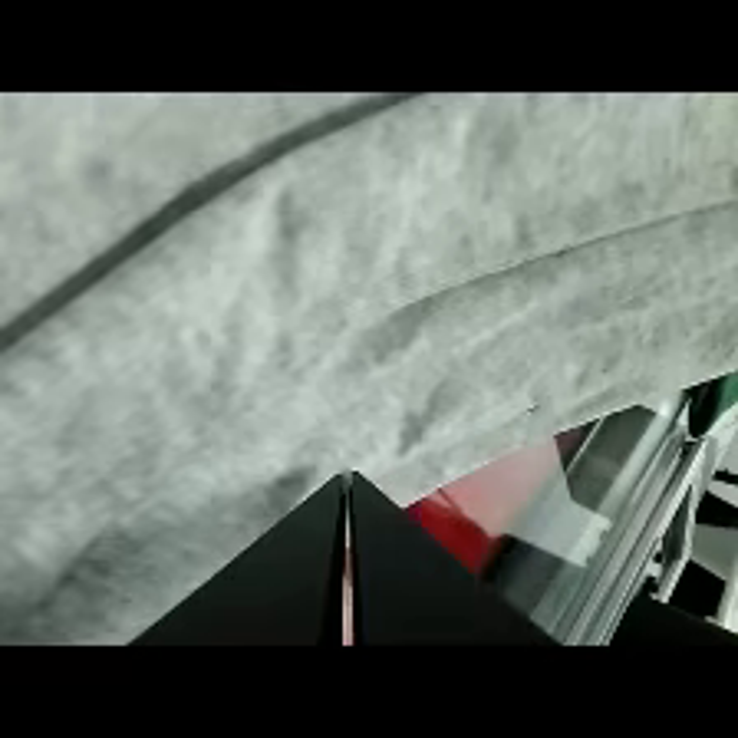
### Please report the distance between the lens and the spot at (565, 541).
About 445 mm

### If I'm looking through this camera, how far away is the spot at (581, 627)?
About 503 mm

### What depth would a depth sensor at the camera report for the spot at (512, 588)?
About 414 mm

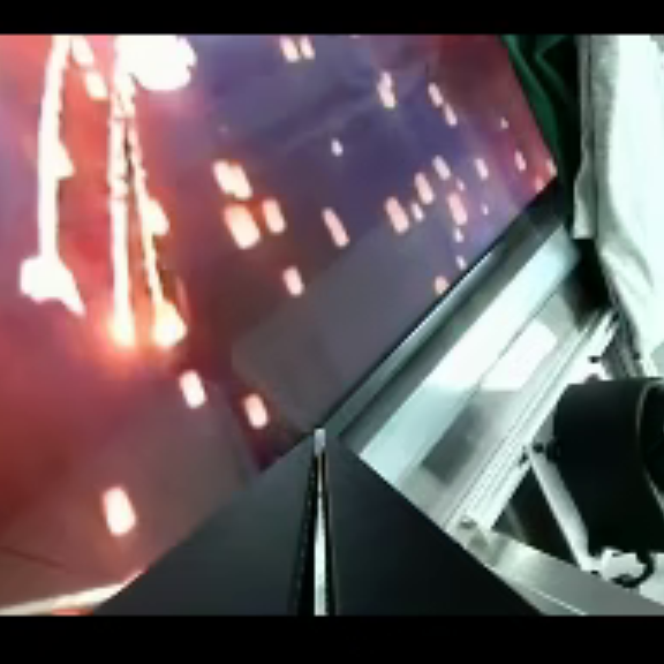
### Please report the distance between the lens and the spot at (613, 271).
About 758 mm

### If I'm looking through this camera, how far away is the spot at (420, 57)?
About 633 mm

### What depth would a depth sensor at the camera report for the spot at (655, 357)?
About 865 mm

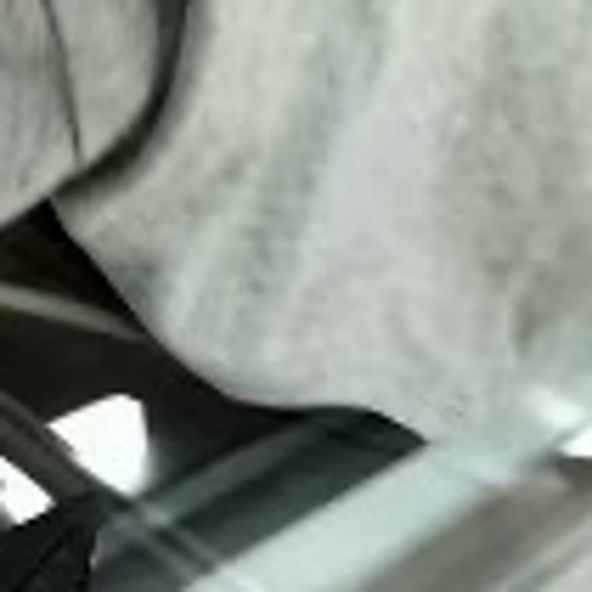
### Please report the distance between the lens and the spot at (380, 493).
About 450 mm

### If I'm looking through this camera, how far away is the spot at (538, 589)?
About 538 mm

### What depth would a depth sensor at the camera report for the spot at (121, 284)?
About 333 mm

